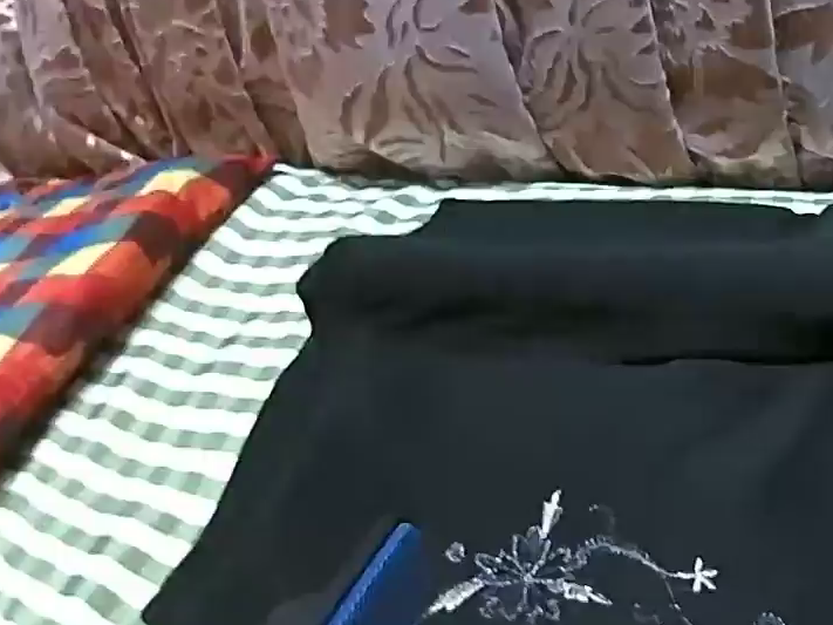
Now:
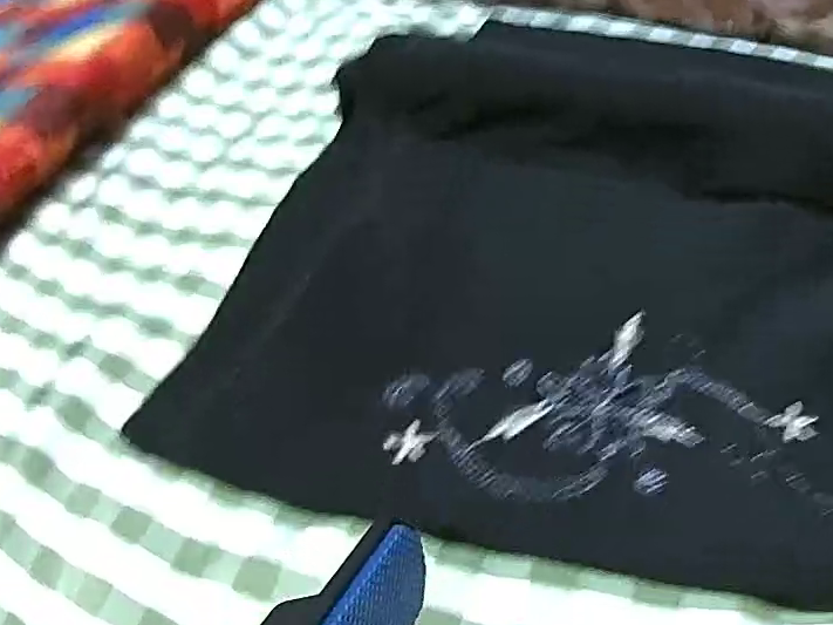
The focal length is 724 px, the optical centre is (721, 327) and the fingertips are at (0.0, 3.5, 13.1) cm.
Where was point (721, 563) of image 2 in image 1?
out of view
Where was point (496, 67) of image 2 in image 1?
[438, 266]
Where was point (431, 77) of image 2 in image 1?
[383, 281]
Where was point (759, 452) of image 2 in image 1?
[665, 606]
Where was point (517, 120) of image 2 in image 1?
[459, 315]
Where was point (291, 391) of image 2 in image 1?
[277, 576]
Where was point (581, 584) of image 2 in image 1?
out of view
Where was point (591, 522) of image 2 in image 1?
out of view
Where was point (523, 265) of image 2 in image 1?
[466, 450]
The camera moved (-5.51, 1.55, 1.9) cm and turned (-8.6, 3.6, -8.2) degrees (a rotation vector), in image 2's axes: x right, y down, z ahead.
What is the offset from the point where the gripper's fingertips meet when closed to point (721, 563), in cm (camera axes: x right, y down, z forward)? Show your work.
Match in image 1: out of view, so can't triangulate
Estimated depth ~ 19.3 cm
Right of the camera ~ 0.0 cm
Down from the camera ~ 6.5 cm
Offset = (right, down, depth) - fingertips = (0.0, 6.5, 19.3) - (0.0, 3.5, 13.1) = (0.0, 3.0, 6.2) cm
Between the fingers? no
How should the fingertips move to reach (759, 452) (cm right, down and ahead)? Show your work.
Match in image 1: (665, 606)
Lens distortion: small
Corrected for the turn = (665, 606) rotated by (8.6, -3.6, 8.2) degrees = (592, 476)
Shift in x = 592 - 759 = -167 px
Pixels from centre = 592 - 721 = -129 px
Depth = (focal length * move right - pixels from centre * move ahead) / shift = (724 * (-5.51) - (-129) * 1.9) / (-167) = (-3989.24 - (-245.1)) / (-167) = -3744.14 / (-167) = 22.4 cm
Right of the camera = (x - centre x) * depth / focal length = (759 - 721) * 22.4 / 724 = 1.2 cm
Down from the camera = (y - centre y) * depth / focal length = (452 - 327) * 22.4 / 724 = 3.9 cm
Offset = (right, down, depth) - fingertips = (1.2, 3.9, 22.4) - (0.0, 3.5, 13.1) = (1.2, 0.4, 9.3) cm
Between the fingers? no
